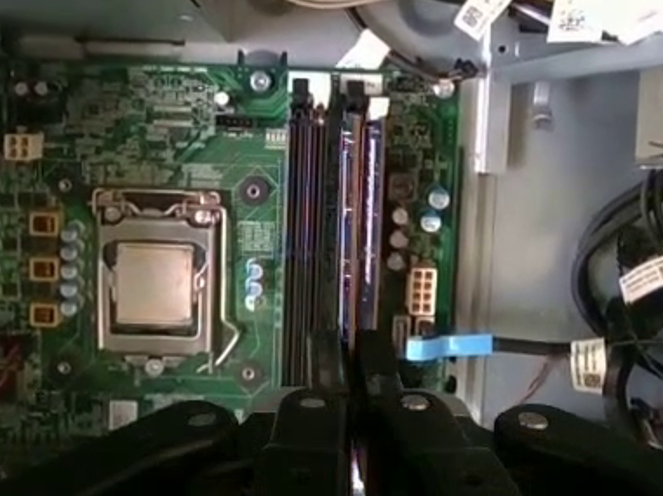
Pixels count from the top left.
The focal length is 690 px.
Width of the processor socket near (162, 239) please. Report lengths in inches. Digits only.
1.9
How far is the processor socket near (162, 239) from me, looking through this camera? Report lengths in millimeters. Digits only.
271
